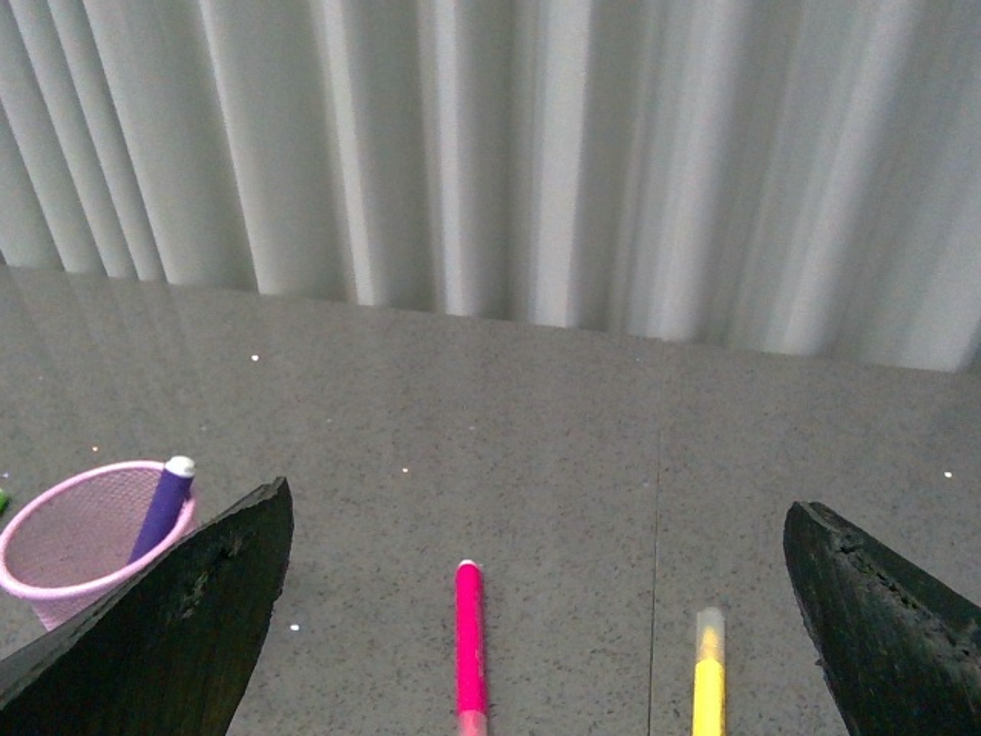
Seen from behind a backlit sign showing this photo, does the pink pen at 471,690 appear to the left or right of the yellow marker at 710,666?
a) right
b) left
a) right

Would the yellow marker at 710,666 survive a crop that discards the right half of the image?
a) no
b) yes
a) no

